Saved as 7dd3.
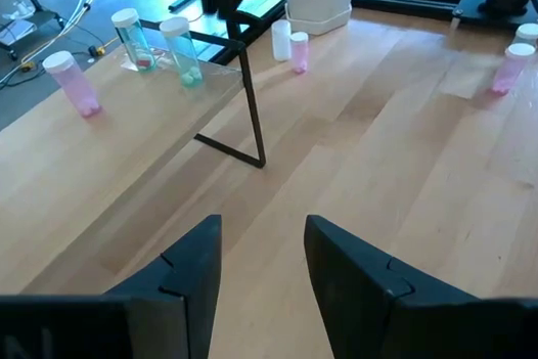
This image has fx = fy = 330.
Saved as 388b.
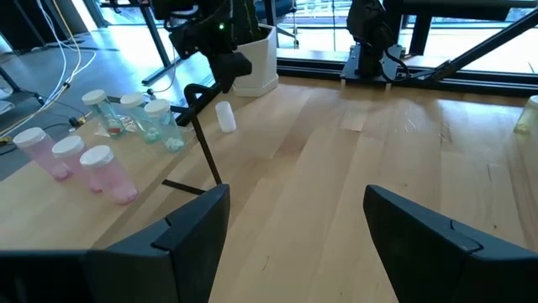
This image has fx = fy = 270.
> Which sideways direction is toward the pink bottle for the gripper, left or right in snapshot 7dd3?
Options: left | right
left
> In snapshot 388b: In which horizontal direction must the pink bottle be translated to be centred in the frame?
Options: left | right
right
